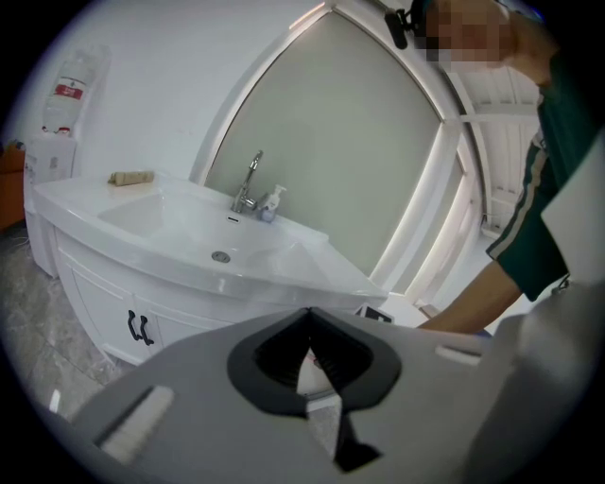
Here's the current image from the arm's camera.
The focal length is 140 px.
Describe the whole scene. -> A white vanity with a sink, a metal faucet and a pump bottle stands against a white wall beside a large pale framed panel. A large water bottle sits on a white dispenser at the left, and a tan object rests on the counter. A person in a green top is at the right, and a grey and black gripper fills the foreground.
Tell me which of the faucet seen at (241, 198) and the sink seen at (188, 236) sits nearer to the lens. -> It's the sink.
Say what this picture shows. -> A wide-angle view shows a white sink cabinet with a faucet and a pump bottle, with a gripper in the foreground and a person at the right.
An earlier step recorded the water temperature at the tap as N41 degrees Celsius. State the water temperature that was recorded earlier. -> The recorded water temperature was N41 degrees Celsius.
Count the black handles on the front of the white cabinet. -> Two black handles
